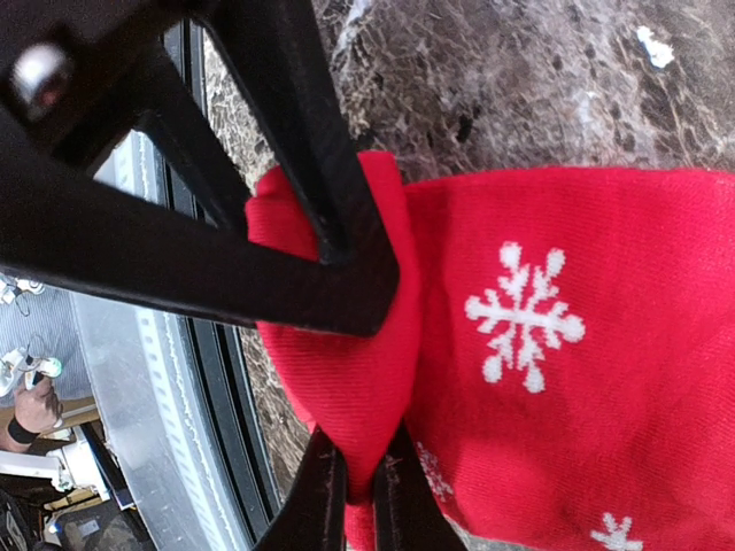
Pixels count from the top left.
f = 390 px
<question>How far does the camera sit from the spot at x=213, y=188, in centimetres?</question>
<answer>8.1 centimetres</answer>
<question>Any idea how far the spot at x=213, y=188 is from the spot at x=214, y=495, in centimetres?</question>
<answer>19.1 centimetres</answer>
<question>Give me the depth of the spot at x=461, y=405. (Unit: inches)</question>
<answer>2.9 inches</answer>
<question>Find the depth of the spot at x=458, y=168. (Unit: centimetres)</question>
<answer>7.3 centimetres</answer>
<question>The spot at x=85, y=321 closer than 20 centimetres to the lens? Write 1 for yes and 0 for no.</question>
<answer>0</answer>
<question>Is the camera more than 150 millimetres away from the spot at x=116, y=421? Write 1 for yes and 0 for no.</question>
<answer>1</answer>
